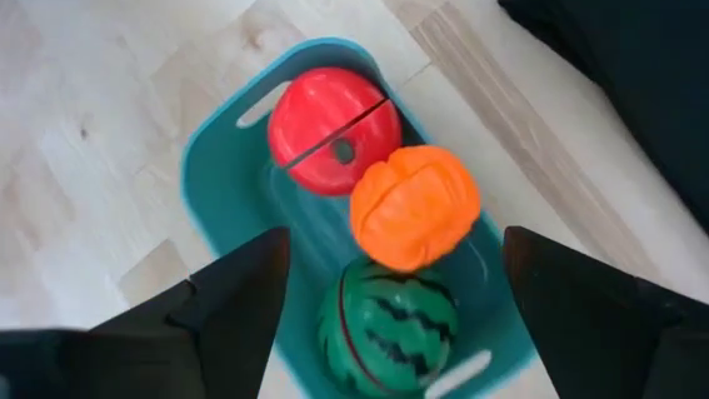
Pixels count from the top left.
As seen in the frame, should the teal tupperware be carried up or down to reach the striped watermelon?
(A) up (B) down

(B)

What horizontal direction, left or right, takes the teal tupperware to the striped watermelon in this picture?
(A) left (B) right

(B)

